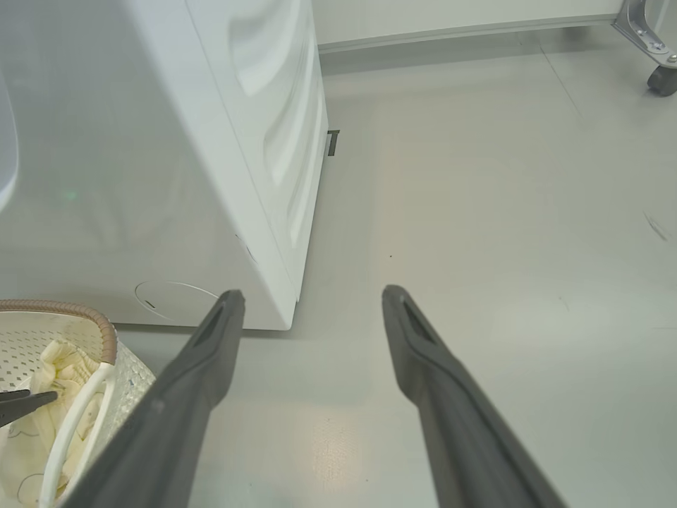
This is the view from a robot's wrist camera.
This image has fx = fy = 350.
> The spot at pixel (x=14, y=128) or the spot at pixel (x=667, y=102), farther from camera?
the spot at pixel (x=667, y=102)
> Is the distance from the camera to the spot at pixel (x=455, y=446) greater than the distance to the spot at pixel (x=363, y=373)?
no
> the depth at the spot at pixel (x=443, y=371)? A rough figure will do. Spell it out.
eight centimetres
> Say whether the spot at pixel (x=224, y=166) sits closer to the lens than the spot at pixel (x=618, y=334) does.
yes
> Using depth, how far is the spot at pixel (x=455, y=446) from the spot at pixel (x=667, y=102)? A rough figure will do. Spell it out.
eighty-four centimetres
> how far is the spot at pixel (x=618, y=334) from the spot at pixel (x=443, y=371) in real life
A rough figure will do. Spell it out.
forty-two centimetres
